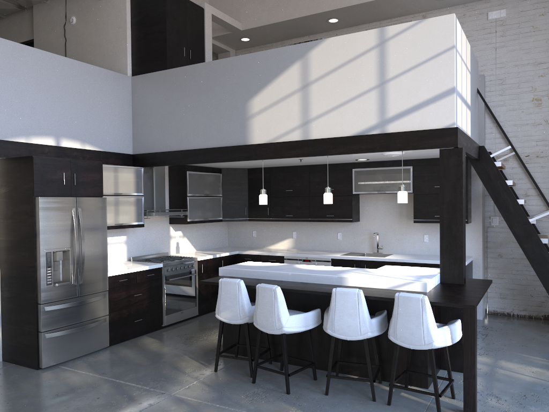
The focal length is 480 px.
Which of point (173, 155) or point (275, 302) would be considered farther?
point (173, 155)

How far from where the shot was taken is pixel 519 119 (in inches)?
266

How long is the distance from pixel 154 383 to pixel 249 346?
3.12ft

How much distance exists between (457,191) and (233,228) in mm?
4879

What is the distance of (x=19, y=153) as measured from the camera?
5.29m

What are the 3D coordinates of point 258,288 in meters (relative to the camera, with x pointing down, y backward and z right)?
(0.68, -4.34, -0.15)

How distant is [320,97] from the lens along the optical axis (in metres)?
5.32

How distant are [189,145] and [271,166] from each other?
6.04 ft

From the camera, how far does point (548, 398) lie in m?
4.02

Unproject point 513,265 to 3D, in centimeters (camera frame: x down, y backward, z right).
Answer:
(75, -684, 345)

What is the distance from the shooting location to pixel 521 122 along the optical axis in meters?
6.75

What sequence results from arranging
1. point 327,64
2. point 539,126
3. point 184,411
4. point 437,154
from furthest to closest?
point 539,126
point 437,154
point 327,64
point 184,411

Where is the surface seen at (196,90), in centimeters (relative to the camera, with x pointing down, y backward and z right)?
(-160, -618, -101)

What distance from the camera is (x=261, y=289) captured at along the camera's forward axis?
14.1ft

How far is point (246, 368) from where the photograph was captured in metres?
4.84

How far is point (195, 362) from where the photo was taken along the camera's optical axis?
16.6 feet

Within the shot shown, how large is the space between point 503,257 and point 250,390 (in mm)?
4517

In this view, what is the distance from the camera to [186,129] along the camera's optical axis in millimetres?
6281

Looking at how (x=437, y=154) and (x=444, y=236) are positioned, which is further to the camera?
(x=437, y=154)

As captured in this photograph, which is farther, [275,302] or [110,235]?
[110,235]

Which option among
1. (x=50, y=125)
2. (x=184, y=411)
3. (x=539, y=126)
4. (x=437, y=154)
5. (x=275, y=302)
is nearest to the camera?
(x=184, y=411)

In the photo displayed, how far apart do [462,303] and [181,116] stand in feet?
13.9

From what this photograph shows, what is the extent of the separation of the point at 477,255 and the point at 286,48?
3896 millimetres
